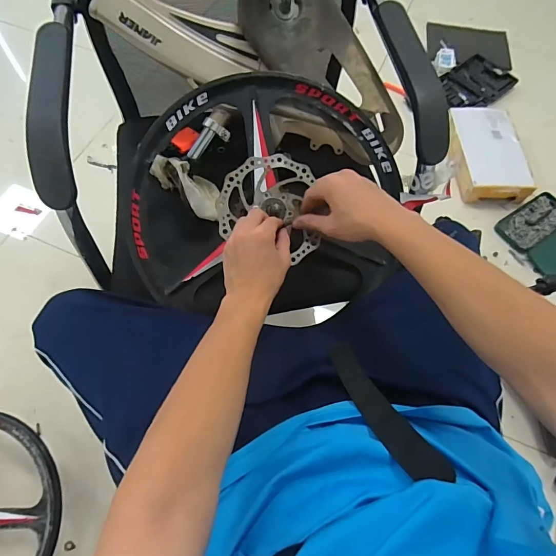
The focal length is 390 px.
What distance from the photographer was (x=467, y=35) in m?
1.590

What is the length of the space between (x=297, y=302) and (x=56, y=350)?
33.9 centimetres

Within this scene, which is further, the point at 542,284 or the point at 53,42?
the point at 542,284

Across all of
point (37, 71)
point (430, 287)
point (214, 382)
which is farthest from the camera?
point (37, 71)

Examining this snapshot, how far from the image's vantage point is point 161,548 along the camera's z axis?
23.8 centimetres

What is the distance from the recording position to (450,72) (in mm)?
1524

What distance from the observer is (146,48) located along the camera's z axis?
23.27 inches

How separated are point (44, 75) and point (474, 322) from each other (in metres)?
0.572

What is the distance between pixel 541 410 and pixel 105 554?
12.49 inches

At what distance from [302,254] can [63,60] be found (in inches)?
15.96

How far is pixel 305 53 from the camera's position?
23.60 inches

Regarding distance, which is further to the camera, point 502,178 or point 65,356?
point 502,178

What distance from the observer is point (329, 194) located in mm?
454

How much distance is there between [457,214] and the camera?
4.000 ft

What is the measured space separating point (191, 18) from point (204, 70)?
79 mm

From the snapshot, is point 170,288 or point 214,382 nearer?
point 214,382

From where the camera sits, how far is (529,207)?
1253 millimetres

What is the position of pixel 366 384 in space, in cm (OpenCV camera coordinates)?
(10.2, 12.3, 44.4)

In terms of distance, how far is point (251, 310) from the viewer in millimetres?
422

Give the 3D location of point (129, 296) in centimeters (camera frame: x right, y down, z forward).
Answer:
(-22.1, 2.8, 57.3)

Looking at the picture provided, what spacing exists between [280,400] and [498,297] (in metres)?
0.260

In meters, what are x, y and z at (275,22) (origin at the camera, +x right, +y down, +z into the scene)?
(-0.004, -0.393, 0.593)

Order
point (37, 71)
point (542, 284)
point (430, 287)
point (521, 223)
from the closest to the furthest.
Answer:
point (430, 287) < point (37, 71) < point (542, 284) < point (521, 223)
